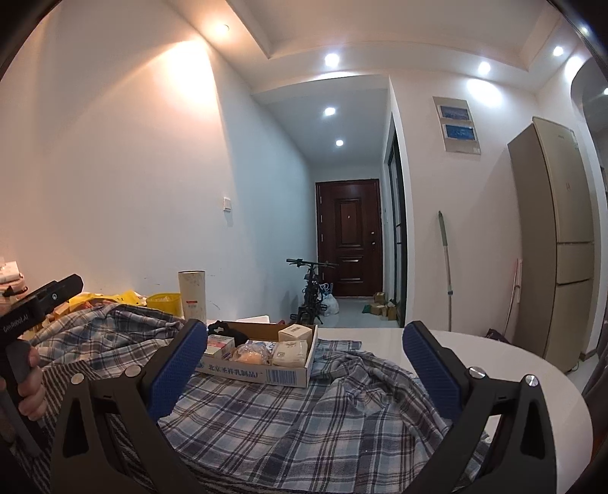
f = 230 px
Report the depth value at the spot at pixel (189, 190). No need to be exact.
1.2 m

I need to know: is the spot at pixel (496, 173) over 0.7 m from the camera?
yes

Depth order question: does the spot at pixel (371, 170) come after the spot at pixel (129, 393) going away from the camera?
yes

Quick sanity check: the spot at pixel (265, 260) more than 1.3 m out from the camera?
yes

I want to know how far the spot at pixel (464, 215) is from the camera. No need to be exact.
1.3 m

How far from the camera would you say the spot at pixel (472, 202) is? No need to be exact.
1.3 m

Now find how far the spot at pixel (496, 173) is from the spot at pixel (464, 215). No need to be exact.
0.5 m

